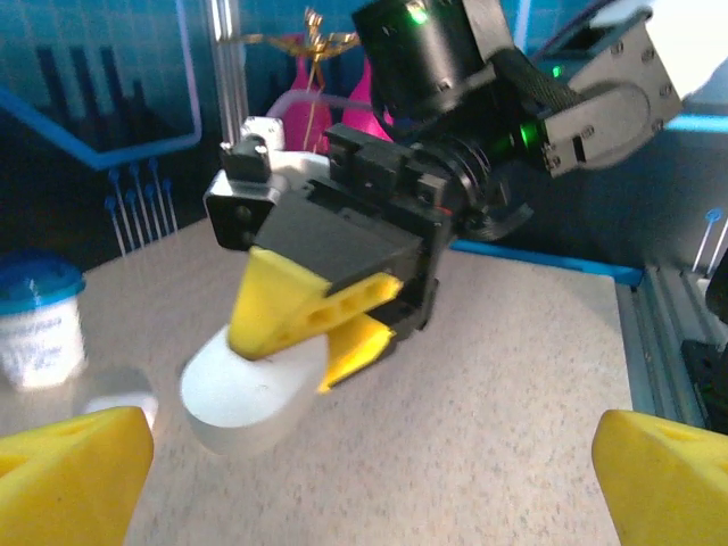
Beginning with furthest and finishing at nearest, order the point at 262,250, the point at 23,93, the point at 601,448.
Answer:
the point at 23,93 → the point at 262,250 → the point at 601,448

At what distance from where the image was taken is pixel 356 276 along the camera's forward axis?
0.16m

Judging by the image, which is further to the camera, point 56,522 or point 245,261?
point 245,261

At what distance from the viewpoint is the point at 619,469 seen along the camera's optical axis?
0.08 meters

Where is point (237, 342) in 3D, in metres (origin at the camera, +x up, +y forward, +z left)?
(-0.025, 0.154, 0.044)

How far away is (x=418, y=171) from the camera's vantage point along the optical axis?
18.1 centimetres

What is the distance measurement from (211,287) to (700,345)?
1.909ft

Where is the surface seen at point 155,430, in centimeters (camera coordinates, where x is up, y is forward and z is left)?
(-13.4, 37.2, 17.7)

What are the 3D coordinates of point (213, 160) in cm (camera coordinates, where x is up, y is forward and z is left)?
(21.2, 83.9, 28.6)

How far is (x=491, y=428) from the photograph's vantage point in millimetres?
374

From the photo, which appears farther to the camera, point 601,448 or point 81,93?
point 81,93

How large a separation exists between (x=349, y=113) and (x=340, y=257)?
1.831ft

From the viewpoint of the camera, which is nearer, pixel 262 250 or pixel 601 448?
pixel 601 448

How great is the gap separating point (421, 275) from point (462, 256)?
0.51m

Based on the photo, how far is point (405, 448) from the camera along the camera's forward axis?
35.6 centimetres

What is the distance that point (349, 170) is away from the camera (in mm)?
195

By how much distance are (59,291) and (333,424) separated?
0.884ft

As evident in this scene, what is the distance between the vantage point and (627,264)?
0.67m

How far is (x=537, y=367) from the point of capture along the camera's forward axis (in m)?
0.45

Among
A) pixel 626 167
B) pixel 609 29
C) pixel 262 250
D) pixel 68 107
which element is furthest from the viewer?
pixel 626 167

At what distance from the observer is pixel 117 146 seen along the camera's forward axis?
25.82 inches

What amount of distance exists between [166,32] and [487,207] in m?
0.69

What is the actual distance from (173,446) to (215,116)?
64.9cm
